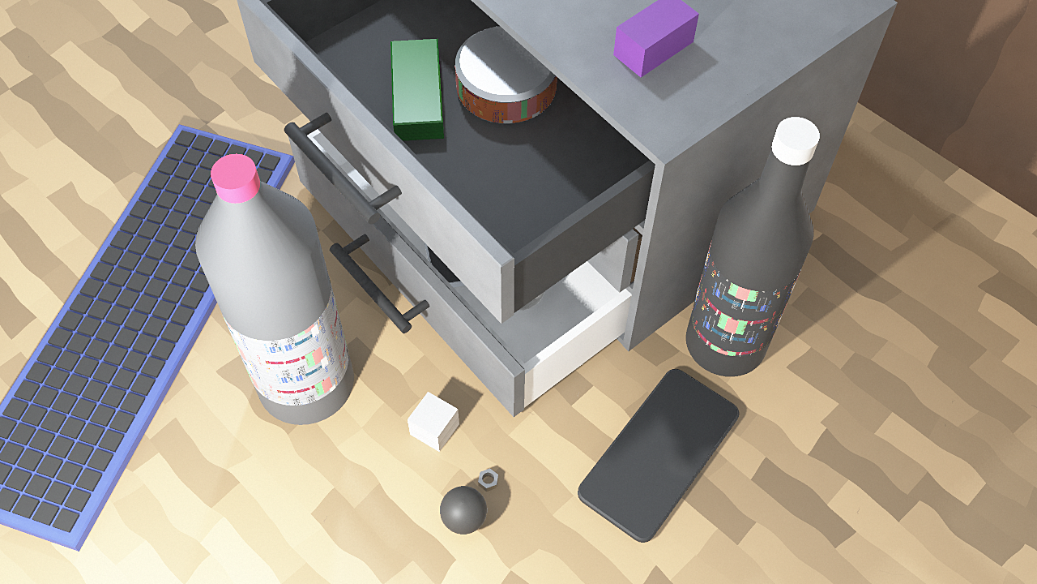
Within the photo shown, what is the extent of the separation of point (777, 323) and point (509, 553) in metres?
0.303

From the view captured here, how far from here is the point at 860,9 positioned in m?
0.871

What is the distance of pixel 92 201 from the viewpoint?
1.112 m

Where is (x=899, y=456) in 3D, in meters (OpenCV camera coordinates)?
(0.337, 0.145, 0.975)

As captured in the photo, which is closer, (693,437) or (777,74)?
(777,74)

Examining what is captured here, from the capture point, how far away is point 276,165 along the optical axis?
1120mm

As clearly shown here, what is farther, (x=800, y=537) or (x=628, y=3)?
(x=800, y=537)

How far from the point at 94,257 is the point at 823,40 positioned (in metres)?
0.696

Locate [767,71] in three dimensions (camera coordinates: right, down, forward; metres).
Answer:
(0.189, -0.167, 0.836)

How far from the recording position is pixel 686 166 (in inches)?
32.18

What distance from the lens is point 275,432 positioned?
0.982m

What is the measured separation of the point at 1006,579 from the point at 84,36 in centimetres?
107.8

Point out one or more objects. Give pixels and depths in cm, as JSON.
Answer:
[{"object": "keyboard", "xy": [115, 346], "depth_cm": 100.7}, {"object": "bottle", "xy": [754, 259], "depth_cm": 85.4}]

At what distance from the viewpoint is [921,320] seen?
1.047 metres

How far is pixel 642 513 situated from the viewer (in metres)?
0.937

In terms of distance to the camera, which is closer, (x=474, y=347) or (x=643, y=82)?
(x=643, y=82)

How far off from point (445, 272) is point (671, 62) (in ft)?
1.047

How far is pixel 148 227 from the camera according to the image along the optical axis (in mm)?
1076
